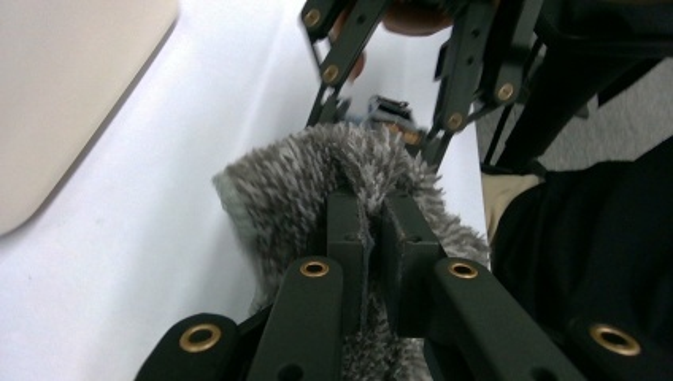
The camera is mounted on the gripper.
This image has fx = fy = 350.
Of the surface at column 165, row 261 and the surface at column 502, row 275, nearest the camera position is the surface at column 165, row 261.
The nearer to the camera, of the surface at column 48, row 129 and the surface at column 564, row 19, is the surface at column 48, row 129.
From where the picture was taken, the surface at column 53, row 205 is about 21.8 cm away.
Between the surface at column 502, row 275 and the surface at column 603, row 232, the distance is 9.4 cm.
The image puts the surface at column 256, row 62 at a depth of 29.6 cm.
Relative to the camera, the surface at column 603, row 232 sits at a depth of 30.5 cm.
